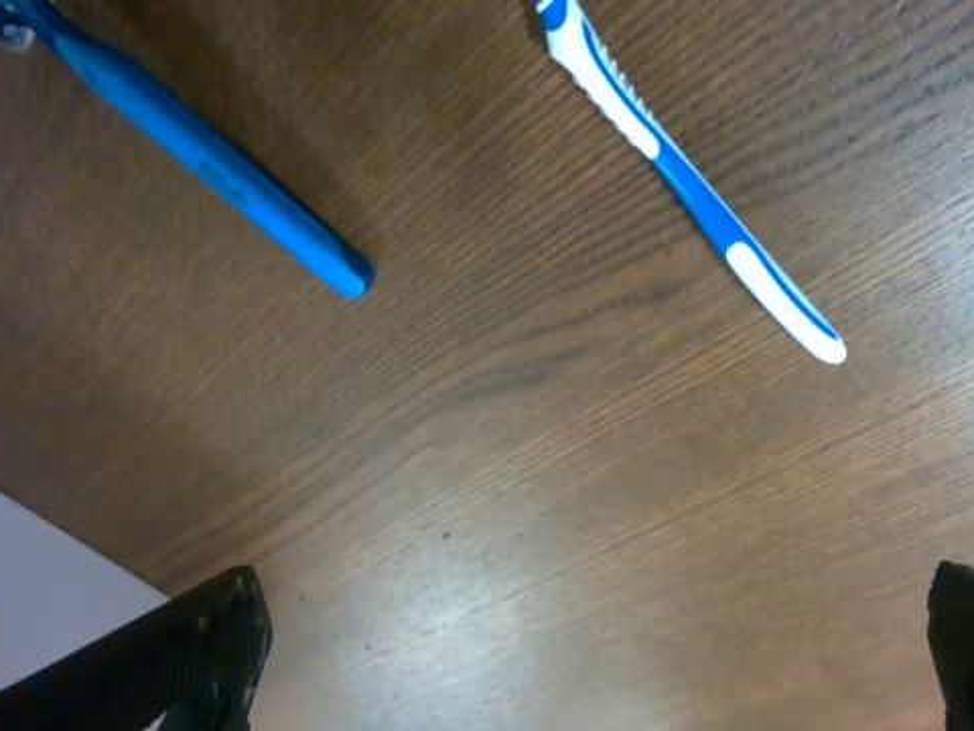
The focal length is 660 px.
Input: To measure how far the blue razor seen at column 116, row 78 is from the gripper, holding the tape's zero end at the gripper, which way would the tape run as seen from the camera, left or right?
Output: left
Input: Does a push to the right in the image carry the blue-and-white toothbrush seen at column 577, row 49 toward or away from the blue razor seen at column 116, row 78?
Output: away from
